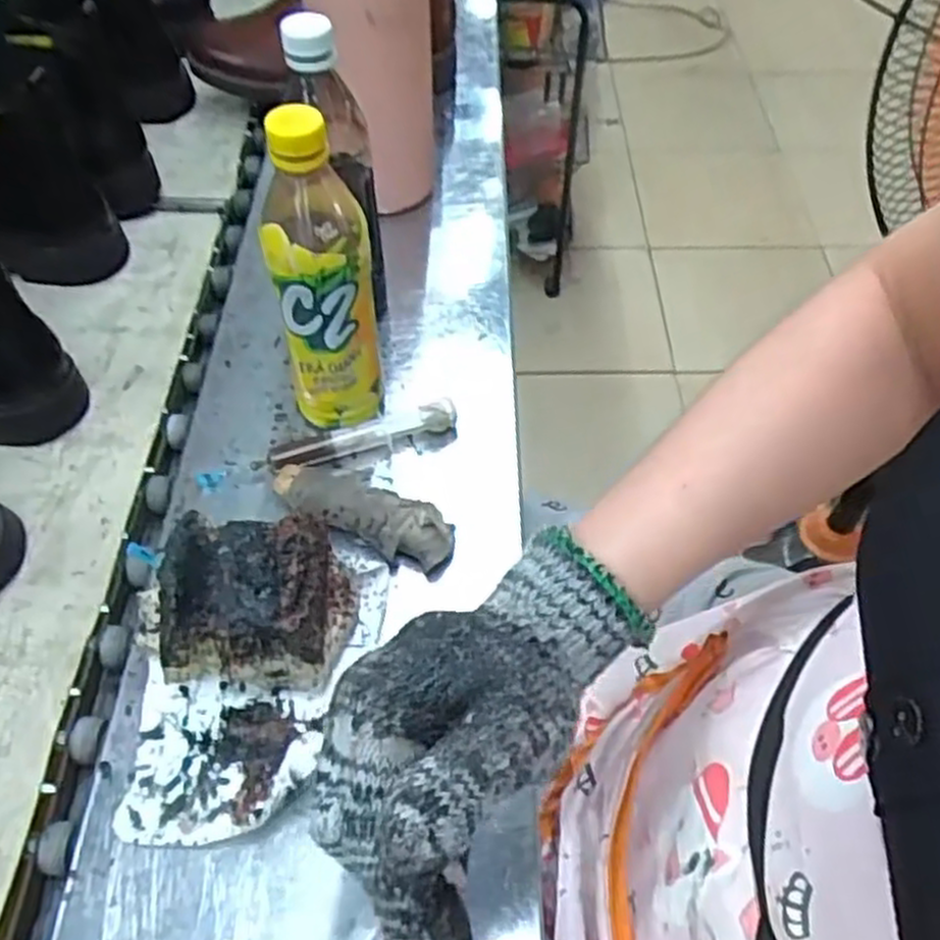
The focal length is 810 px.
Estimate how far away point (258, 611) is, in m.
0.394
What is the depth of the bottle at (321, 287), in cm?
49.0
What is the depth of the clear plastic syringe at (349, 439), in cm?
54.1
